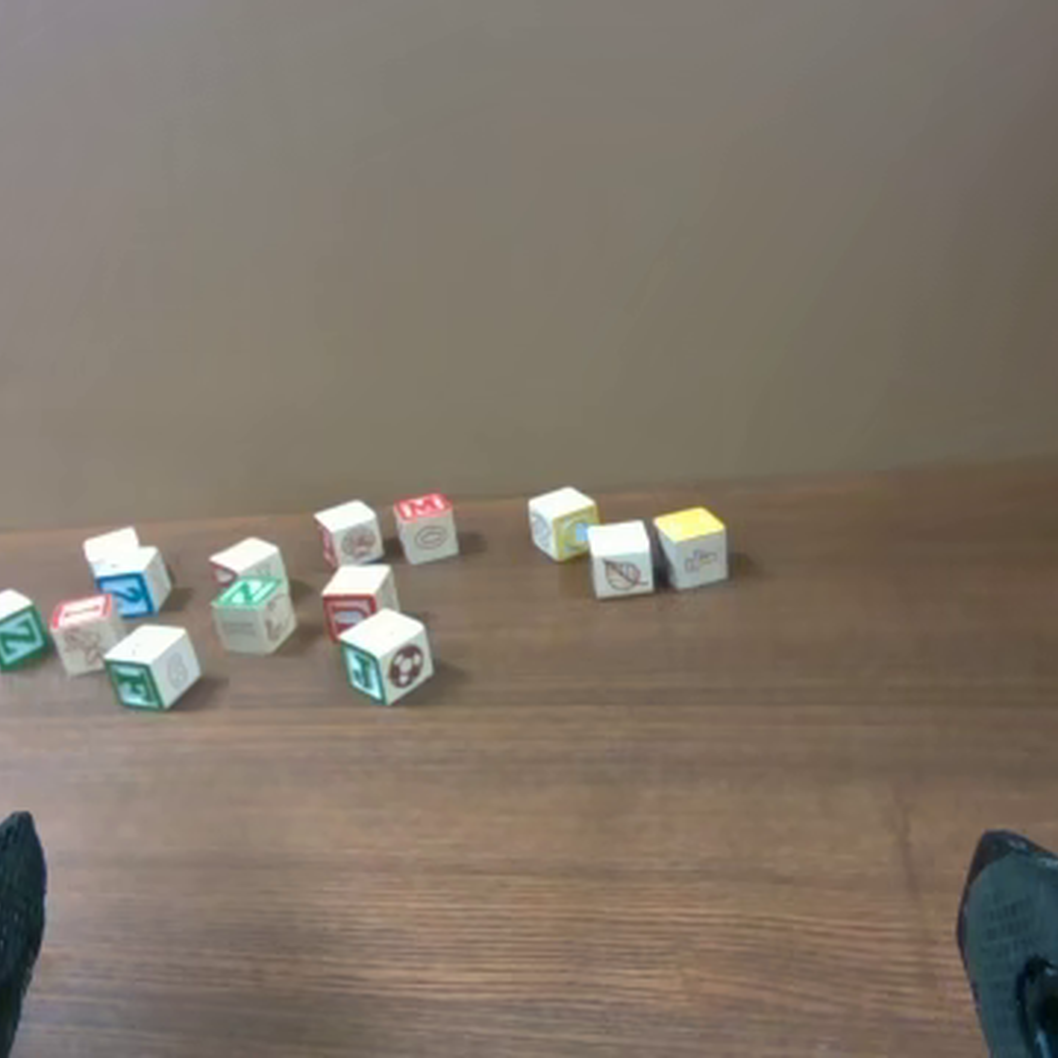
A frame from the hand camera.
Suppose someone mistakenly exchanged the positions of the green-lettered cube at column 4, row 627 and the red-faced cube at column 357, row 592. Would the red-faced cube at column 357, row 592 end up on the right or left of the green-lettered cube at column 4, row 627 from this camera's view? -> left
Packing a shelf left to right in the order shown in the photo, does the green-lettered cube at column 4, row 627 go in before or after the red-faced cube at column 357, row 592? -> before
